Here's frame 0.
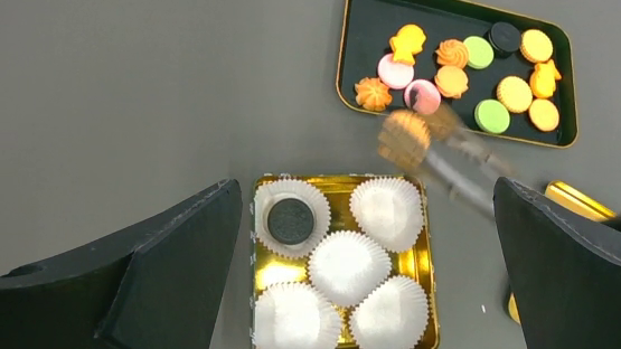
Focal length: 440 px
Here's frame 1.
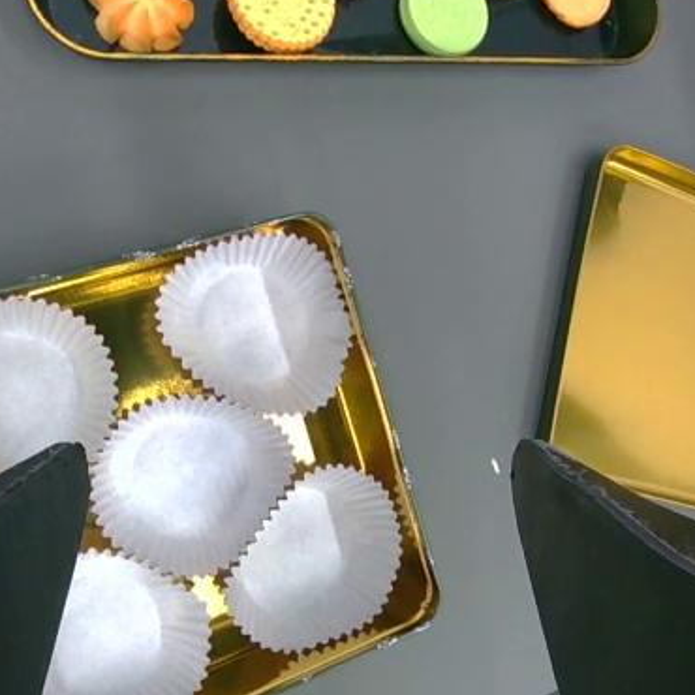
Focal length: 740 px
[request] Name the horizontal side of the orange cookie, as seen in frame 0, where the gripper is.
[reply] left
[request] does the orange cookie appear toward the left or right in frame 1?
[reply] left
